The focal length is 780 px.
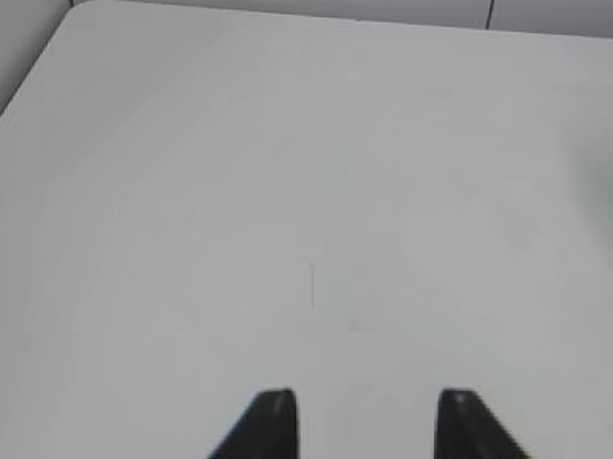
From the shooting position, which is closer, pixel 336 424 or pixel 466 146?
pixel 336 424

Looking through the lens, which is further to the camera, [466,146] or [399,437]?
[466,146]

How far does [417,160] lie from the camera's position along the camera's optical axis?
555 millimetres

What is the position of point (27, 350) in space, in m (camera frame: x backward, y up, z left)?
(-0.431, -0.065, 0.150)

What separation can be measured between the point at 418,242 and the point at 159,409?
0.629ft

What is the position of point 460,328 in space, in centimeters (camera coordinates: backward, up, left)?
(-44.5, -5.7, -8.9)

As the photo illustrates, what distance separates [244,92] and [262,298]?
0.213 m

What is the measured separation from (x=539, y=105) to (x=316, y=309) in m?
0.279

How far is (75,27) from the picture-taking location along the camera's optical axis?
677 mm

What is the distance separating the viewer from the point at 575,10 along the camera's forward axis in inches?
27.91

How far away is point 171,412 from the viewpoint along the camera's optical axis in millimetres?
403

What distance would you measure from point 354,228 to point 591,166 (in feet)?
0.622

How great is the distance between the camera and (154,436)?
0.394 m

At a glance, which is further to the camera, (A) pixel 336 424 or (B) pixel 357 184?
(B) pixel 357 184

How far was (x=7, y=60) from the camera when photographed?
62.2 cm

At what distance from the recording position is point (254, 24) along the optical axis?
68.6 cm

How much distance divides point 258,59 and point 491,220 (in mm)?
249

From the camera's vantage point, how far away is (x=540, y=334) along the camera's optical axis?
1.451ft

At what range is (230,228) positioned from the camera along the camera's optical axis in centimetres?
50.1

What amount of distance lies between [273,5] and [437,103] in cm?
20.2

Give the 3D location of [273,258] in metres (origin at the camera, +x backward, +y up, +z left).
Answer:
(-0.482, -0.018, 0.020)
